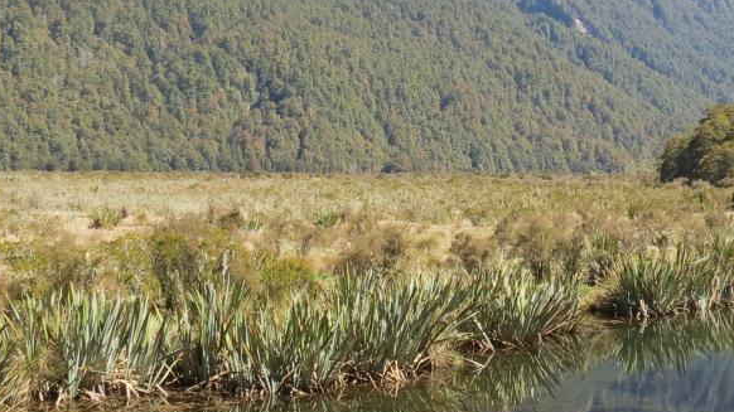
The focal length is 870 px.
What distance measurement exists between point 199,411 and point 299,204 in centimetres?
2911

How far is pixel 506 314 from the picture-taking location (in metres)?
14.7

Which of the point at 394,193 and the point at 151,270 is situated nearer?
the point at 151,270

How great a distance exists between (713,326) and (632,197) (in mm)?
25167

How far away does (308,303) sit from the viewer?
39.4 feet

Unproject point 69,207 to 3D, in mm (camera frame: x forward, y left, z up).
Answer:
(36919, 12221, 12)

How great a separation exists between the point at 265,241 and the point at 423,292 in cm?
1064

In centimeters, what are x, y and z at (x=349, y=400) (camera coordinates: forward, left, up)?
(1171, 20, -252)

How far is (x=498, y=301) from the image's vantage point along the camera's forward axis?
14.7 metres

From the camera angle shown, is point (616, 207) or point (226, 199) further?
point (226, 199)

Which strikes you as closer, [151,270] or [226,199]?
[151,270]

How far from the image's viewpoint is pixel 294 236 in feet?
81.4

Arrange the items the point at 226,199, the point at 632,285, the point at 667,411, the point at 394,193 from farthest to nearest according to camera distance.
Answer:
the point at 394,193 → the point at 226,199 → the point at 632,285 → the point at 667,411

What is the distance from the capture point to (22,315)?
36.8 ft

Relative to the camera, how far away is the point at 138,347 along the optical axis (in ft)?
36.8

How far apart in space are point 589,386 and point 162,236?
713 centimetres

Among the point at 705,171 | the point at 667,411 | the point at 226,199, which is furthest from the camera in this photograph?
the point at 705,171

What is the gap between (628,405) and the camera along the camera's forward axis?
12089 mm

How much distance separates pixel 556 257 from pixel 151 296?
9297 millimetres

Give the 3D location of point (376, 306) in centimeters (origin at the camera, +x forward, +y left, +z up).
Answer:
(1247, -15, -140)

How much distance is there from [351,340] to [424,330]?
1.31m

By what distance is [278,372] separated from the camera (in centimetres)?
1145

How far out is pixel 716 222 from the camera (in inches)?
1052
